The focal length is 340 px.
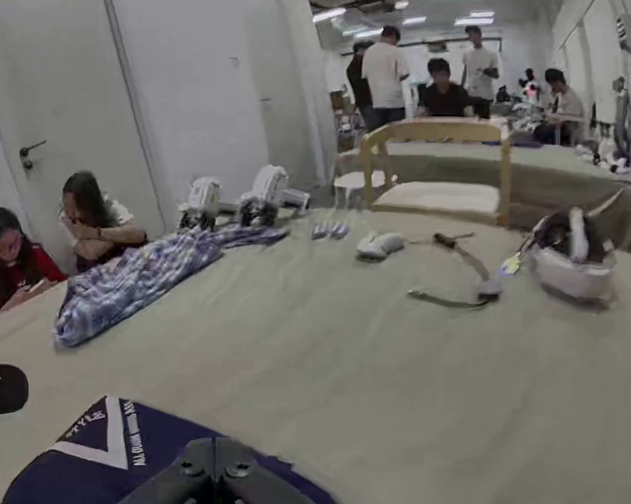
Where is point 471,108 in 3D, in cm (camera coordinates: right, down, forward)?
(152.0, -133.4, 287.9)

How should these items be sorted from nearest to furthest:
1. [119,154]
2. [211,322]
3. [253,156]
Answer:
[211,322]
[119,154]
[253,156]

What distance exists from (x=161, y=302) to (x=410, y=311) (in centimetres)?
49.3

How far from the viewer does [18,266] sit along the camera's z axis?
3.768ft

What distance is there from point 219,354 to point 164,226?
6.338 feet

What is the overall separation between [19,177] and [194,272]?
1403mm

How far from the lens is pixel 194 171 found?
227.2 centimetres

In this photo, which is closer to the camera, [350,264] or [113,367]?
[113,367]

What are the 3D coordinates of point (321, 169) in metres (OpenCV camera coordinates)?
(0.096, -0.912, 3.754)

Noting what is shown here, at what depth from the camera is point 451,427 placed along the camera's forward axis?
333 mm

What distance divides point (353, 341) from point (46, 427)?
0.470 m

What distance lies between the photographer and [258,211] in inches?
40.96

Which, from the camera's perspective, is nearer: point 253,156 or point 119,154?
point 119,154

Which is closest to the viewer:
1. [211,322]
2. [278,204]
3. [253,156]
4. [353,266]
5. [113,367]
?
[113,367]

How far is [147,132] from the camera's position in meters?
1.927

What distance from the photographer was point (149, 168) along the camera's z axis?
6.582 ft

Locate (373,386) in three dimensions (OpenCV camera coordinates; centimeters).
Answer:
(7.8, 16.3, 40.2)

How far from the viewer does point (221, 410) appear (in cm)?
37.2

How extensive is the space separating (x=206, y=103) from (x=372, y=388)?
243.3 centimetres

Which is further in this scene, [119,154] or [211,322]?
[119,154]

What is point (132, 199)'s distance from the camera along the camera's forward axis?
1.923 m

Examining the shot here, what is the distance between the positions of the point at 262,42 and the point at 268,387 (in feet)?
10.641

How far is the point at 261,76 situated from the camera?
2837 mm
